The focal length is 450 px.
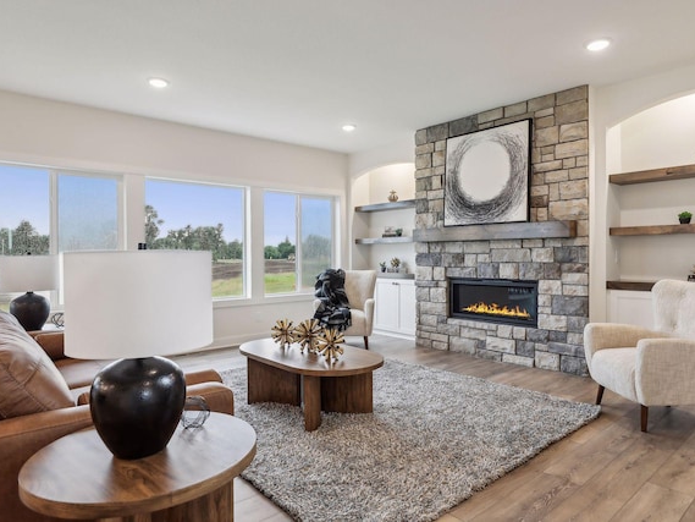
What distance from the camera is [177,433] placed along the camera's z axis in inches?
61.4

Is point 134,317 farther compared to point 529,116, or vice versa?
point 529,116

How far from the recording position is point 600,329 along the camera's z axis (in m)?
3.35

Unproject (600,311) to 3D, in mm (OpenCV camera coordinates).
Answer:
(2368, 469, 4255)

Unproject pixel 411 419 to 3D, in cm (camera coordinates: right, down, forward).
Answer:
(42, 106, 303)

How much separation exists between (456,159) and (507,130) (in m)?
0.66

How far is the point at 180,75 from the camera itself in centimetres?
387

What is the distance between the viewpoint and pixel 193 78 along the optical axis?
3957mm

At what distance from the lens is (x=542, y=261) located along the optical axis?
4509mm

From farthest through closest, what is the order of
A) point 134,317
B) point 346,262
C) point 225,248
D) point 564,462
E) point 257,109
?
1. point 346,262
2. point 225,248
3. point 257,109
4. point 564,462
5. point 134,317

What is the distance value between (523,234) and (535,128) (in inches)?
41.6

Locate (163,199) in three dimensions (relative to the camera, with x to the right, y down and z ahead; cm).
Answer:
(-217, -72, 536)

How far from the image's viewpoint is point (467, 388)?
3755 millimetres

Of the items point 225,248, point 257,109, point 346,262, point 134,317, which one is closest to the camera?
point 134,317

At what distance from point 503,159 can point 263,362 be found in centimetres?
323

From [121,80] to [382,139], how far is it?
325 centimetres

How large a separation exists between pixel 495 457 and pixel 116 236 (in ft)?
14.3

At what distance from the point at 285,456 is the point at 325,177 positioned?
15.6 ft

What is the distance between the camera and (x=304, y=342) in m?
3.32

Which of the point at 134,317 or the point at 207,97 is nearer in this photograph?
the point at 134,317

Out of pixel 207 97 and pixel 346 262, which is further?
pixel 346 262

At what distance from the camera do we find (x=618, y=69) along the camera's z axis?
3823mm

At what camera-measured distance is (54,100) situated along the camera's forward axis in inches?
175
